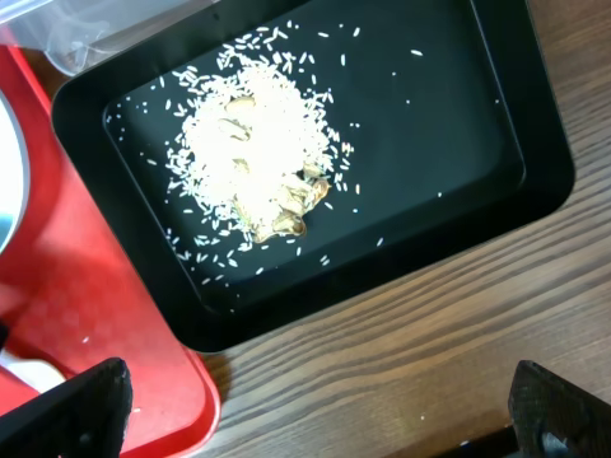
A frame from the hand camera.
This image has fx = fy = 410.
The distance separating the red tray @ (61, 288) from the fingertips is 10.9 in.
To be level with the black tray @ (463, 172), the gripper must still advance 7.8 in.
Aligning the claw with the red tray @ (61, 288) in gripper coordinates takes 7.4 in left and 3.7 in down.
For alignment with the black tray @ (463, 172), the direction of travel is right.
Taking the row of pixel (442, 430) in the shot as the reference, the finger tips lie above it.
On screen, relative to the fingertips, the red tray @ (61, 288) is higher.
